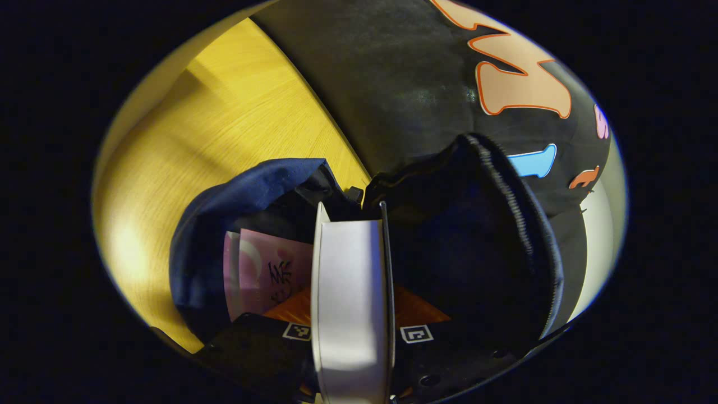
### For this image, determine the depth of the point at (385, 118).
From the viewpoint of this photo, the point at (385, 118) is 32.8 cm away.

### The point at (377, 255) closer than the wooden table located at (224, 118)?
yes

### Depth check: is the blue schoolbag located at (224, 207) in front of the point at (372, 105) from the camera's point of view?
yes

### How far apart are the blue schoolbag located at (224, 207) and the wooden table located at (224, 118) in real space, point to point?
The vector from the blue schoolbag located at (224, 207) to the wooden table located at (224, 118) has a length of 14.3 cm.

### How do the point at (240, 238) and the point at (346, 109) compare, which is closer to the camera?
In this photo, of the point at (240, 238) and the point at (346, 109), the one closer to the camera is the point at (240, 238).

